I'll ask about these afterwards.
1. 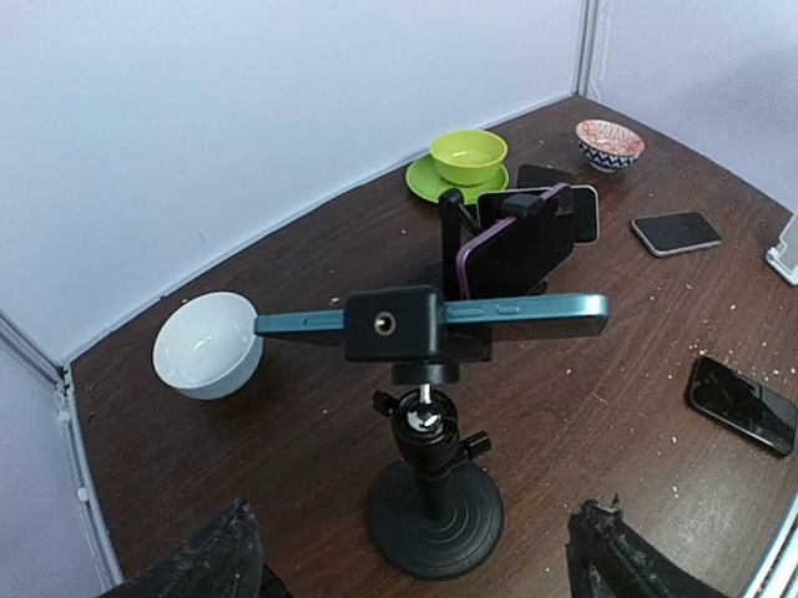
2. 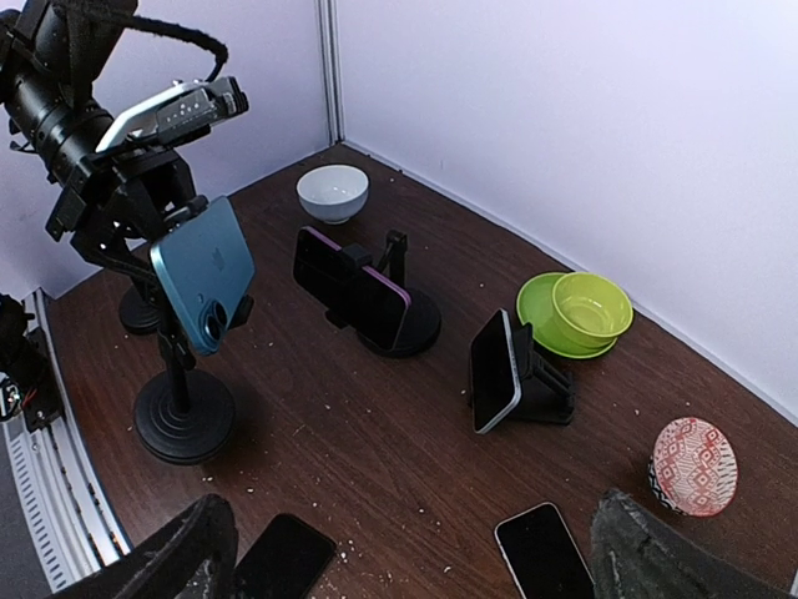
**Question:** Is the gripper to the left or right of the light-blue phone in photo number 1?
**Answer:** Left

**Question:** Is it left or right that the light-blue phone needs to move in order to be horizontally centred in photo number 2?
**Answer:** Right

